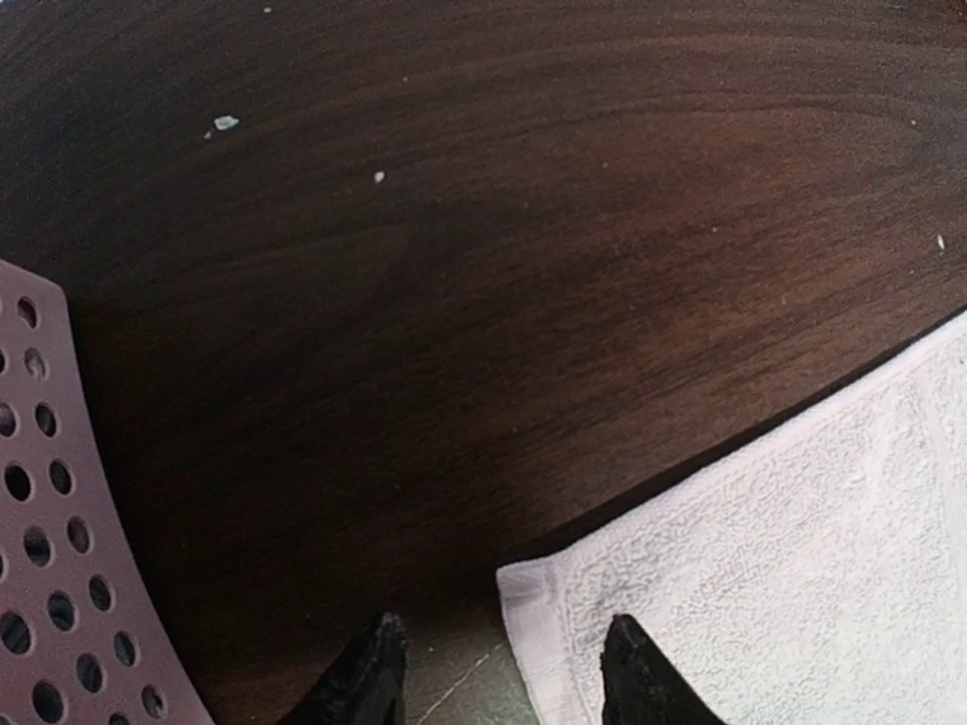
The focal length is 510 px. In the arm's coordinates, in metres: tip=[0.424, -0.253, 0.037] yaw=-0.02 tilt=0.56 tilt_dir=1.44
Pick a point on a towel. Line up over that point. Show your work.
Towel: pixel (797, 574)
Going straight down, the gripper lands at: (494, 603)
Gap right in the picture ≈ 0.088 m
Gap up in the picture ≈ 0.001 m
Picture right, in the arm's axes = (cos(yaw), sin(yaw)) = (cos(-0.02), sin(-0.02)) = (1.000, -0.020)
Picture up, in the arm's axes = (-sin(yaw), cos(yaw)) = (0.020, 1.000)
Move = gap right × picture right + gap up × picture up = 0.088 × (1.000, -0.020) + 0.001 × (0.020, 1.000) = (0.088, -0.001) m
New position = tip + move = (0.424, -0.253) + (0.088, -0.001) = (0.512, -0.254) m
Length of the move = √(0.088² + (-0.001)²) = 0.088 m
Lined up before the move (within 0.02 m)? 0.088 ≥ 0.02, so no
